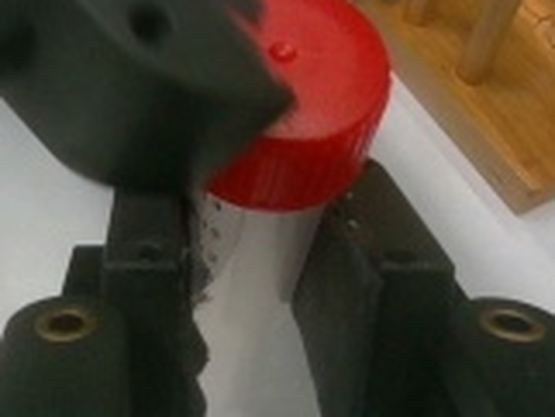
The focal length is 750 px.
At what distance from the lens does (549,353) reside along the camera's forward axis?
0.234 ft

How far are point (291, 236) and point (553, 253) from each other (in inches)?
6.69

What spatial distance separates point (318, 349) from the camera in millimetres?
94

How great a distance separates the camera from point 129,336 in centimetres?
7.5

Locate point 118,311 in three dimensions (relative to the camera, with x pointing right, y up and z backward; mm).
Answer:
(-16, -10, -73)

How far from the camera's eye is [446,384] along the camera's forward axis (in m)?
0.075

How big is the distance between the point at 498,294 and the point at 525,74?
0.075 meters

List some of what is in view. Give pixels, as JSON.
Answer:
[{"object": "red-capped tube", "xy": [298, 108]}]

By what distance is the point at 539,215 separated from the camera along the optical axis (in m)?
0.247

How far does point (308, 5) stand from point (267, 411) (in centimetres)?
14.0

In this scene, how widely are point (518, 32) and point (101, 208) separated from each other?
153 mm

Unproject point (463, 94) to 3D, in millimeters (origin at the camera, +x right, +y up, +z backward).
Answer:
(59, 37, -250)

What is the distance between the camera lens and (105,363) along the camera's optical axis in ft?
0.212

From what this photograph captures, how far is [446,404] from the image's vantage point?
3.14 inches

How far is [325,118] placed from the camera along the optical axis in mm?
81
